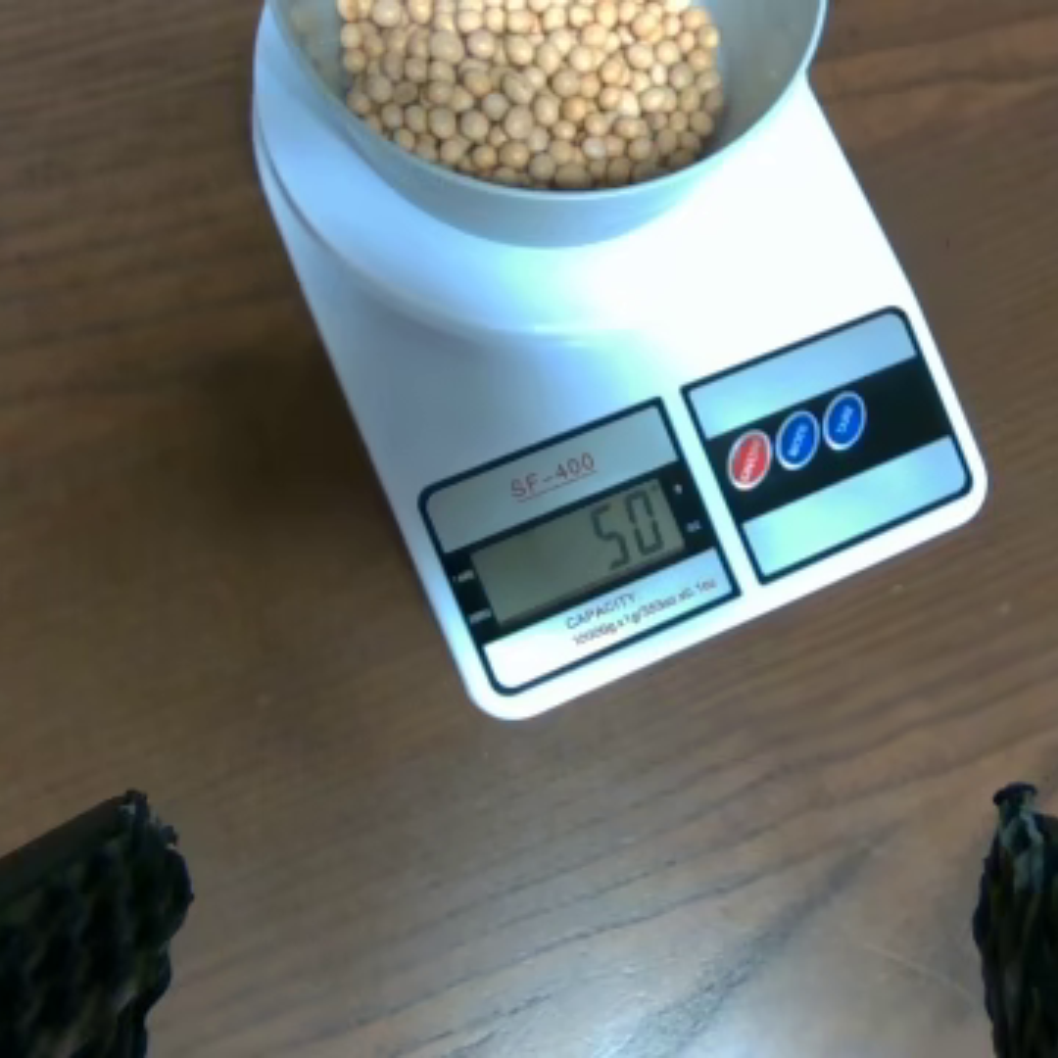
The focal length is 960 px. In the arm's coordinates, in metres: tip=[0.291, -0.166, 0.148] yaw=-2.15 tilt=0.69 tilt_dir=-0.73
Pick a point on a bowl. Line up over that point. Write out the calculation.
Bowl: pixel (539, 230)
Spot straight below the gripper: (510, 796)
Gap right in the image ~ -0.001 m
Gap up in the image ~ 0.121 m
Image right, in the arm's axes = (cos(yaw), sin(yaw)) = (cos(-2.15), sin(-2.15)) = (-0.547, -0.837)
Image up, in the arm's axes = (-sin(yaw), cos(yaw)) = (0.837, -0.547)
Move = gap right * image right + gap up * image up = -0.001 * (-0.547, -0.837) + 0.121 * (0.837, -0.547) = (0.102, -0.065) m
New position = tip + move = (0.291, -0.166) + (0.102, -0.065) = (0.393, -0.231) m
Distance to move = sqrt(0.102**2 + (-0.065)**2) = 0.121 m
Lined up before moving (within 0.02 m)? 0.121 >= 0.02, so no
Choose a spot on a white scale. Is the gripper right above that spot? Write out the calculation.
White scale: pixel (656, 409)
Spot straight below the gripper: (510, 796)
Gap right in the image ~ 0.033 m
Gap up in the image ~ 0.097 m
Image right, in the arm's axes = (cos(yaw), sin(yaw)) = (cos(-2.15), sin(-2.15)) = (-0.547, -0.837)
Image up, in the arm's axes = (-sin(yaw), cos(yaw)) = (0.837, -0.547)
Move = gap right * image right + gap up * image up = 0.033 * (-0.547, -0.837) + 0.097 * (0.837, -0.547) = (0.063, -0.081) m
New position = tip + move = (0.291, -0.166) + (0.063, -0.081) = (0.354, -0.247) m
Distance to move = sqrt(0.063**2 + (-0.081)**2) = 0.103 m
Lined up (within 0.02 m)? 0.103 >= 0.02, so no
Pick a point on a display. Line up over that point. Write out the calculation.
Display: pixel (612, 539)
Spot straight below the gripper: (510, 796)
Gap right in the image ~ 0.023 m
Gap up in the image ~ 0.064 m
Image right, in the arm's axes = (cos(yaw), sin(yaw)) = (cos(-2.15), sin(-2.15)) = (-0.547, -0.837)
Image up, in the arm's axes = (-sin(yaw), cos(yaw)) = (0.837, -0.547)
Move = gap right * image right + gap up * image up = 0.023 * (-0.547, -0.837) + 0.064 * (0.837, -0.547) = (0.041, -0.054) m
New position = tip + move = (0.291, -0.166) + (0.041, -0.054) = (0.332, -0.220) m
Distance to move = sqrt(0.041**2 + (-0.054)**2) = 0.068 m
Lined up before moving (within 0.02 m)? 0.068 >= 0.02, so no
